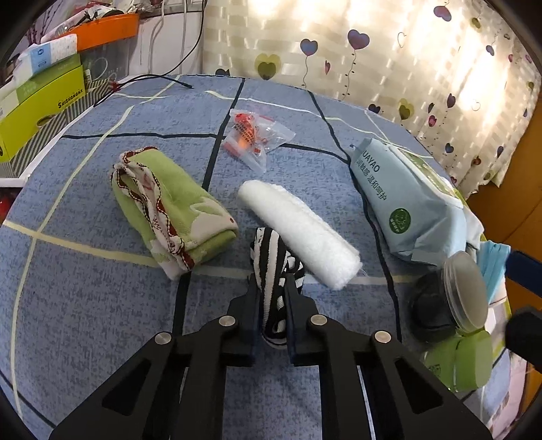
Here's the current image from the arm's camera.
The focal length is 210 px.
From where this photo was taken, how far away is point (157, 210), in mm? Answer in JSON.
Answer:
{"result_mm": 109}
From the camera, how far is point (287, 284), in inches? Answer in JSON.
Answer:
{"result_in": 4.1}
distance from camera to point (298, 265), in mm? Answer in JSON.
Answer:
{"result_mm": 127}
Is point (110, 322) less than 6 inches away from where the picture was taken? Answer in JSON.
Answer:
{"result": true}
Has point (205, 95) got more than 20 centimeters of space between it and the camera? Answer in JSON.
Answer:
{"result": true}
